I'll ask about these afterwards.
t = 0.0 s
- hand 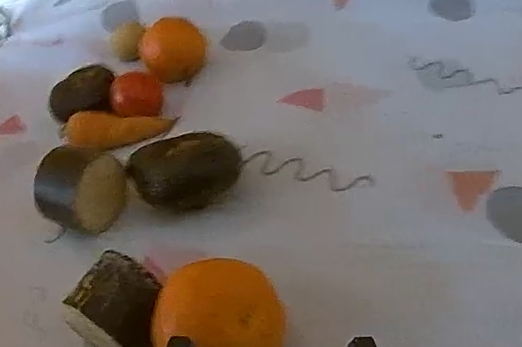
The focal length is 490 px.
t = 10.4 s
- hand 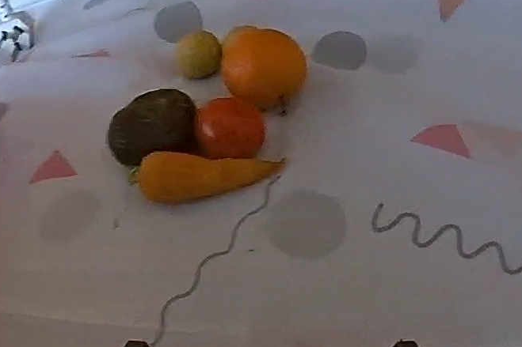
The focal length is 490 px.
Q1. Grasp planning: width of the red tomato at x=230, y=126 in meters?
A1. about 0.030 m

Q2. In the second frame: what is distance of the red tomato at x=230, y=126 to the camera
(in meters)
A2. about 0.200 m

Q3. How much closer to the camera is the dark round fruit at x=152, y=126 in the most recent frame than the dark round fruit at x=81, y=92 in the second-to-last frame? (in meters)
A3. 0.048 m

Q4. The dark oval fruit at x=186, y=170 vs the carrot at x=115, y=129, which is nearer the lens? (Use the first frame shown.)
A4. the dark oval fruit

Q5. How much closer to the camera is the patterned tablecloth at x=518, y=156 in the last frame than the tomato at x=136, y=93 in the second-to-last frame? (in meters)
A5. 0.061 m

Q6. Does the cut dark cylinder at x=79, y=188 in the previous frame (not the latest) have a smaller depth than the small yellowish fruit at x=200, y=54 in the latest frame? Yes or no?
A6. yes

